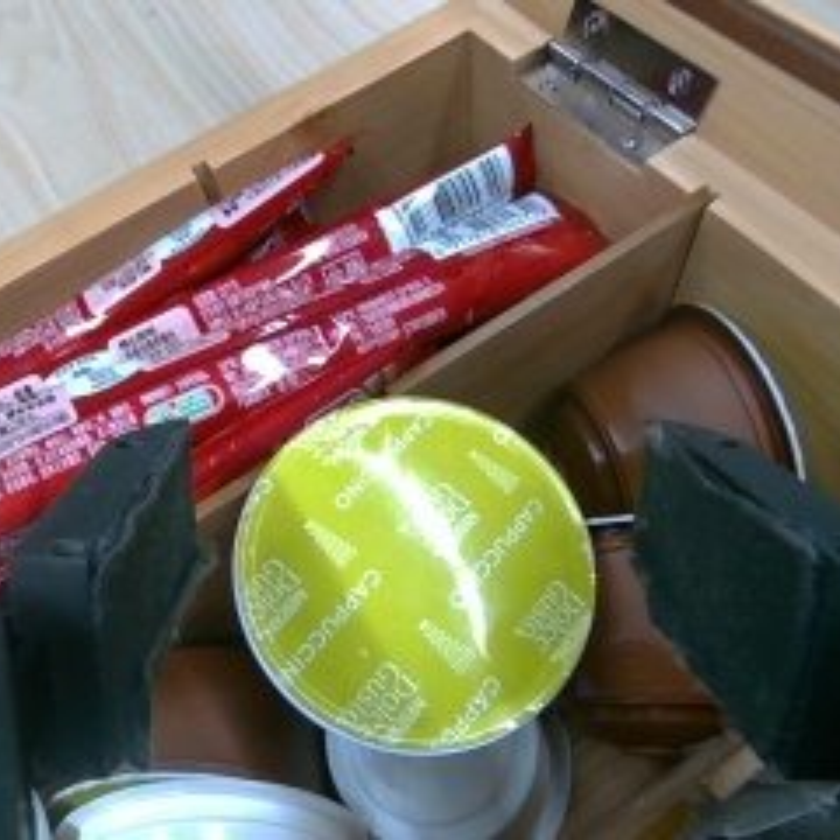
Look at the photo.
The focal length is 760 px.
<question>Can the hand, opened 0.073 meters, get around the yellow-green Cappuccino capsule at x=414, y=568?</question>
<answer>yes</answer>
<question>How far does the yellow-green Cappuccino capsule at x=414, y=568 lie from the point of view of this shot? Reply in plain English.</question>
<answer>The yellow-green Cappuccino capsule at x=414, y=568 appears at a camera distance of 0.110 meters.</answer>
